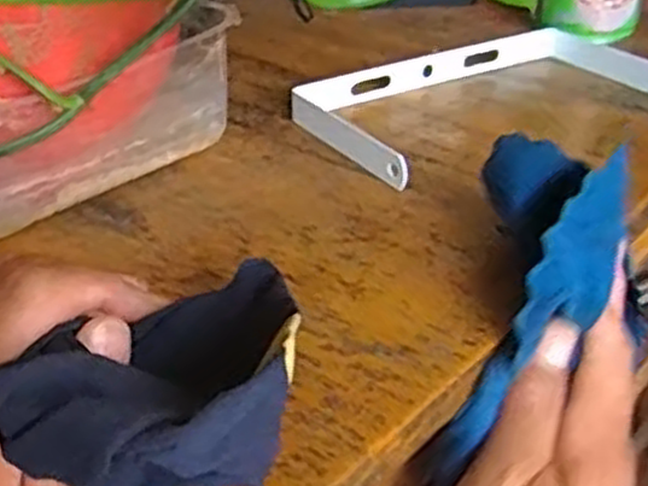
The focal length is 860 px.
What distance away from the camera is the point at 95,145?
1.153ft

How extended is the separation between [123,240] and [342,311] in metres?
0.10

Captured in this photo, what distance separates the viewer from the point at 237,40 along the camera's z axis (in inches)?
22.08

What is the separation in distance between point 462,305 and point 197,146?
0.16 meters

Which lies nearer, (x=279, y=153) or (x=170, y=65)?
(x=170, y=65)

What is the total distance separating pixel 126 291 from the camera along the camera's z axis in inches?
10.18

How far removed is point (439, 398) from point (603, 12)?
372mm

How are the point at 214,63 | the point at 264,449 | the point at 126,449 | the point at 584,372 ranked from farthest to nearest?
the point at 214,63 > the point at 584,372 > the point at 264,449 > the point at 126,449

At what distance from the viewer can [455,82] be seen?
19.94 inches

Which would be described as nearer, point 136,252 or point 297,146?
point 136,252

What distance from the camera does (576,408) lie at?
0.930ft

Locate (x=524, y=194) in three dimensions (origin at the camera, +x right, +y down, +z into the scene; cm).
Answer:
(7.3, -1.8, 32.2)

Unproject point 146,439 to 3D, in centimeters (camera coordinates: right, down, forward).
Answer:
(-4.1, 4.5, 19.3)

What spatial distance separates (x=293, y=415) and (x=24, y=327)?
0.08 m

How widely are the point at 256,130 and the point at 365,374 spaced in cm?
20.0

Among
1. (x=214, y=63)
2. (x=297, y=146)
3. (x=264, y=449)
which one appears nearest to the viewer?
(x=264, y=449)

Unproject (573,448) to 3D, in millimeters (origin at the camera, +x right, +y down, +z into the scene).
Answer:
(78, 64, 275)

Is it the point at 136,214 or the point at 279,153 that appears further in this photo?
the point at 279,153

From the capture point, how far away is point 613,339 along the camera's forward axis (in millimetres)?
297

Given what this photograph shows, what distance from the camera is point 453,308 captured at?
0.31 m

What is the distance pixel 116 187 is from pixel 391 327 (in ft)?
0.50

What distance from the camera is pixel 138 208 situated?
1.214 feet

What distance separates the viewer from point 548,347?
0.975ft
